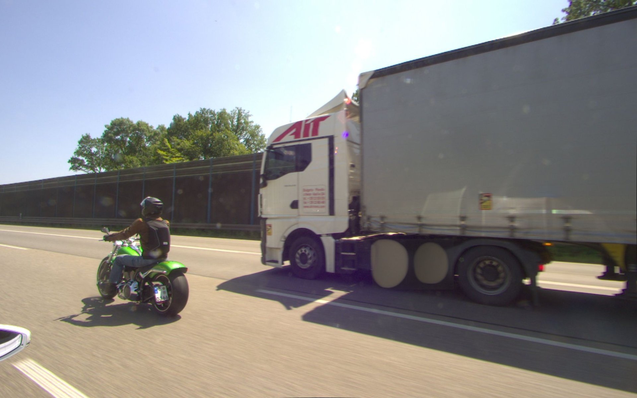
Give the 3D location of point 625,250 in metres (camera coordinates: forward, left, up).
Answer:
(4.60, -4.33, -0.62)

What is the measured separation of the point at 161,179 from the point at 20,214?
28837 millimetres

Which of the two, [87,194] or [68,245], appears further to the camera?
[87,194]

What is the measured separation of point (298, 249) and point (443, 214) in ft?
12.2

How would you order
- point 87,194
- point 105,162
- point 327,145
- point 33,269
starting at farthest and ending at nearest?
point 105,162 → point 87,194 → point 33,269 → point 327,145

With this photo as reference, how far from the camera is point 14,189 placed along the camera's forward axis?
1648 inches

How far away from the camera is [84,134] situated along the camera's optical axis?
221 ft

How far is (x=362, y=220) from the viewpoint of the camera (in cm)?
637

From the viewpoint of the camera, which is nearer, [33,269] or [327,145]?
[327,145]

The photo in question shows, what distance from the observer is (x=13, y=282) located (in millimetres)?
6666

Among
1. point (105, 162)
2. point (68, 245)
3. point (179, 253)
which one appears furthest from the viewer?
point (105, 162)

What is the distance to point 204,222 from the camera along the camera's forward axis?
859 inches

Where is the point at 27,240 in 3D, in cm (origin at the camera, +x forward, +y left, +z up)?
(1564, 1399, -163)

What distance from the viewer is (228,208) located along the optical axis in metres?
21.0

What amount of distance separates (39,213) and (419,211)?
46010 mm

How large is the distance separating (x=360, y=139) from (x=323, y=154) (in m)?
0.87

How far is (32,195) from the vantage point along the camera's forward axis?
38517 mm

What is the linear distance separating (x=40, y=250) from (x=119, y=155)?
7341 cm

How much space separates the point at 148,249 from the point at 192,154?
58.3 meters

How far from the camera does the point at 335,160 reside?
672cm

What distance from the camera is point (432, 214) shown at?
555cm

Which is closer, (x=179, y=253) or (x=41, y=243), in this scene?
(x=179, y=253)

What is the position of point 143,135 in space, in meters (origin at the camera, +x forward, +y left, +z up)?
(65.73, 35.39, 13.59)
